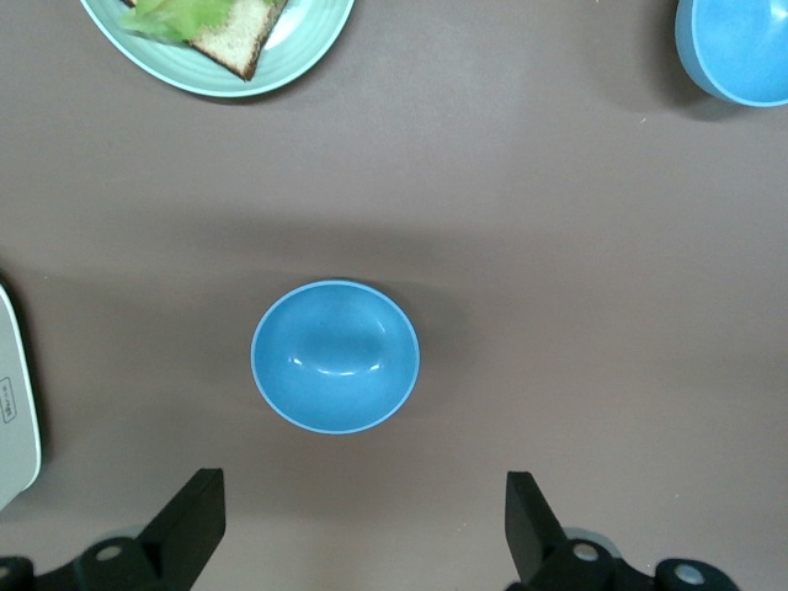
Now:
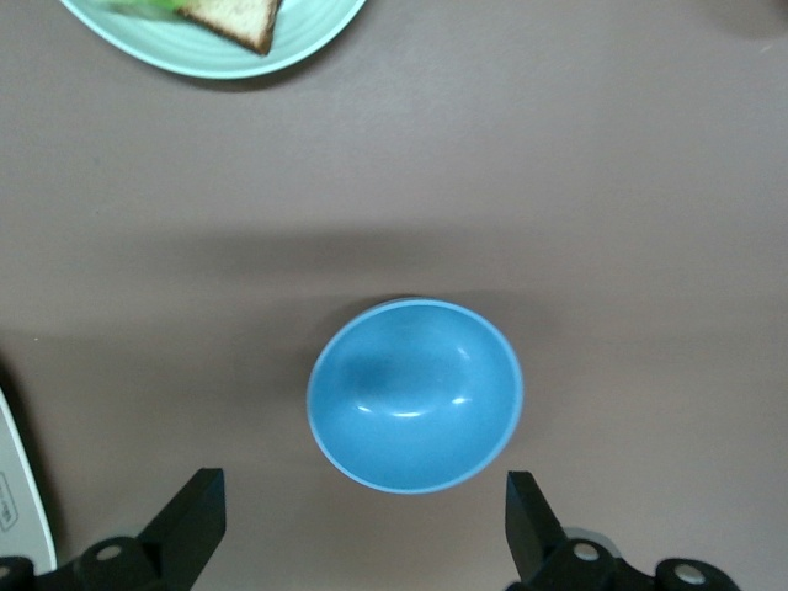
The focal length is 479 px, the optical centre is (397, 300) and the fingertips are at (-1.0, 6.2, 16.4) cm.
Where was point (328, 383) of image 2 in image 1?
[270, 337]
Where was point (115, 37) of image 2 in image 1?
[133, 55]
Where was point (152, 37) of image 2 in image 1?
[163, 57]
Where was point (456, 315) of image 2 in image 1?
[377, 299]
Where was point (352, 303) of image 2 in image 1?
[299, 279]
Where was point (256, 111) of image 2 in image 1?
[238, 121]
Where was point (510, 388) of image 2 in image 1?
[412, 362]
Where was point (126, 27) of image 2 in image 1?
[143, 47]
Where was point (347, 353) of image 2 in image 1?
[288, 316]
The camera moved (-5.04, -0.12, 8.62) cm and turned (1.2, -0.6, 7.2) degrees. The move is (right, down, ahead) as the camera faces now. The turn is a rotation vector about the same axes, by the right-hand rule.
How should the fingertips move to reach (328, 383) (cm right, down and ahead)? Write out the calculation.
In image 1: (270, 337)
Lens distortion: small
Without the rotation = (270, 337) rotated by (-1.2, 0.6, -7.2) degrees = (281, 362)
Parallax in x = 281 - 328 = -47 px
Pixels from centre = 281 - 397 = -116 px
Depth = (focal length * move right - pixels from centre * move ahead) / parallax = (479 * (-5.04) - (-116) * 8.62) / (-47) = (-2414.16 - (-999.92)) / (-47) = -1414.24 / (-47) = 30.1 cm
Right of the camera = (x - centre x) * depth / focal length = (328 - 397) * 30.1 / 479 = -4.3 cm
Down from the camera = (y - centre y) * depth / focal length = (383 - 300) * 30.1 / 479 = 5.2 cm
From the fingertips = (right, down, depth) - fingertips = (-4.3, 5.2, 30.1) - (-1.0, 6.2, 16.4) = (-3.3, -1.0, 13.7) cm
Between the fingers? no
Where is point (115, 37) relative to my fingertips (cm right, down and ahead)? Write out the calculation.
In image 1: (133, 55)
Lens distortion: small
Without the rotation = (133, 55) rotated by (-1.2, 0.6, -7.2) degrees = (115, 103)
Parallax in y = 103 - 37 = 66 px
Pixels from centre = 103 - 300 = -197 px
Depth = (focal length * move down - pixels from centre * move ahead) / parallax = (479 * (-0.12) - (-197) * 8.62) / 66 = (-57.48 - (-1698.14)) / 66 = 1640.66 / 66 = 24.9 cm
Right of the camera ~ -14.9 cm
Down from the camera ~ -13.9 cm
From the fingertips = (right, down, depth) - fingertips = (-14.9, -13.9, 24.9) - (-1.0, 6.2, 16.4) = (-13.9, -20.1, 8.5) cm
Between the fingers? no
